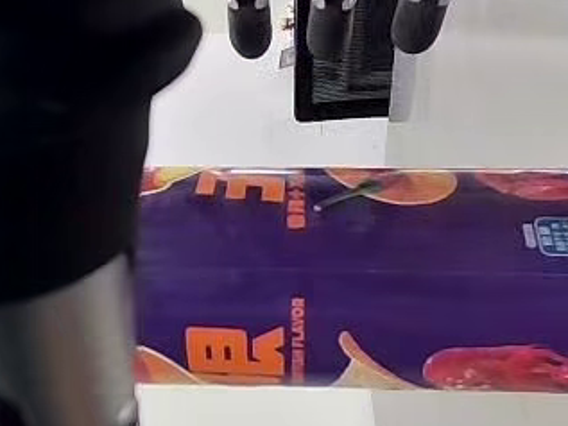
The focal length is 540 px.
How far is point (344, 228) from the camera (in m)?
0.141
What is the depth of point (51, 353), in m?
0.069
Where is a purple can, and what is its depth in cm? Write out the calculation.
Pixel: (321, 278)
Edges: (442, 387), (444, 171)
Apparent size = √((444 - 442)² + (387 - 171)²) = 216 px
Real size ≈ 5.7 cm
Distance = focal length × real size / apparent size = 540 × 5.7 / 216 = 14.2 cm
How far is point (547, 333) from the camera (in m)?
0.132
